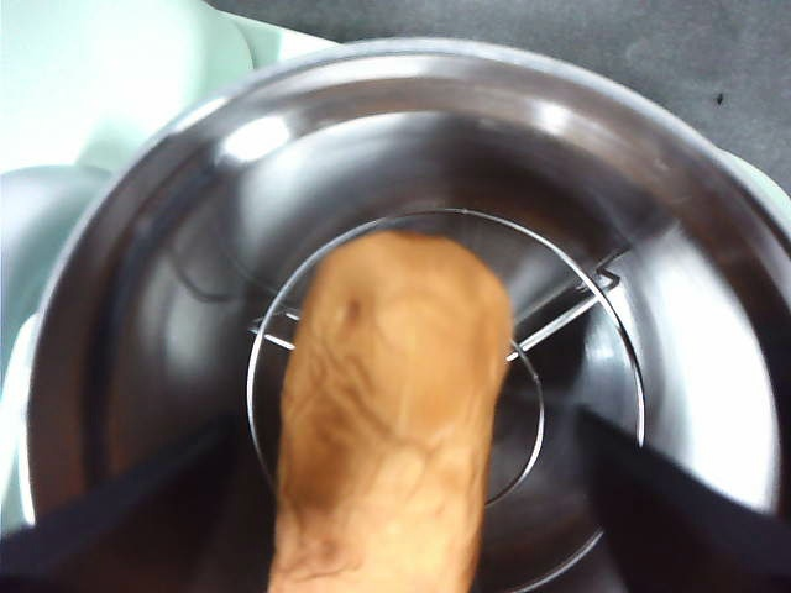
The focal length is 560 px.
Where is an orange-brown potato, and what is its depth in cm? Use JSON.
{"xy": [389, 407], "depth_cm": 10.7}
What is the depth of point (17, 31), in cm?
15.7
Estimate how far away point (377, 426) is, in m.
0.107
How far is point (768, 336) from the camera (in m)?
0.103
